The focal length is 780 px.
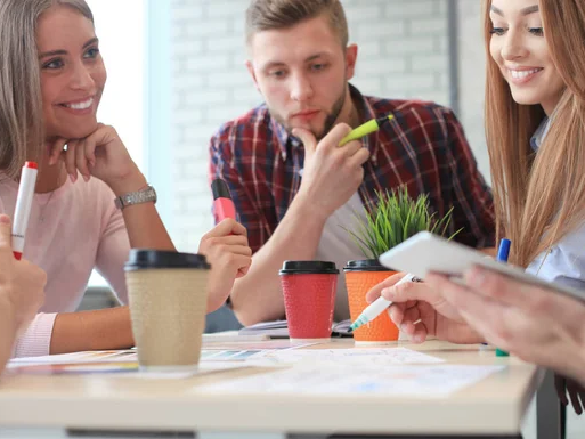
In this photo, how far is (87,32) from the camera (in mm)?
1703

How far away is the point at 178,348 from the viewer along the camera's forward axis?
745 mm

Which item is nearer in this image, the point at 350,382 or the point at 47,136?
the point at 350,382

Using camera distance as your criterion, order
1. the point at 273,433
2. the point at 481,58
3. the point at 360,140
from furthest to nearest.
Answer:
the point at 481,58, the point at 360,140, the point at 273,433

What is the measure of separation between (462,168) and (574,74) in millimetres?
880

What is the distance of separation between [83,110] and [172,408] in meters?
1.26

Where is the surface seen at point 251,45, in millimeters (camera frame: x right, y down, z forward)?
(-109, -464, 2086)

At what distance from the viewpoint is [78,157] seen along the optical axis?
67.5 inches

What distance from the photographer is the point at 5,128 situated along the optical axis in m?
1.58

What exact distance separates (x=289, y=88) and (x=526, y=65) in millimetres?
741

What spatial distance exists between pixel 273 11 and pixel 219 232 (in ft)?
2.82

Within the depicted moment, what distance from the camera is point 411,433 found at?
538 mm

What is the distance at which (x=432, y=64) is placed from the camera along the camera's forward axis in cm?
401

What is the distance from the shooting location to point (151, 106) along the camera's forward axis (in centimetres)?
440

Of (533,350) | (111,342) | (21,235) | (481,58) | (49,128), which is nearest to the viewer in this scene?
(533,350)

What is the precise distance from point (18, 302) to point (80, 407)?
0.99 ft

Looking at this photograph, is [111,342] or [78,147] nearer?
[111,342]

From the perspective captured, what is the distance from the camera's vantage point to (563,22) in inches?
51.5

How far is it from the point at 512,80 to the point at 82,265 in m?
1.02

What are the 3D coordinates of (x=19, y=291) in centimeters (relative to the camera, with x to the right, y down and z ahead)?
(-29, 8, 83)

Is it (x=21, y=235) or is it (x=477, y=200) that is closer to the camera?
(x=21, y=235)

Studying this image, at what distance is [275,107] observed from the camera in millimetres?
2054

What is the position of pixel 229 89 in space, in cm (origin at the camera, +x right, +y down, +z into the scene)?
(-34, -71, 430)
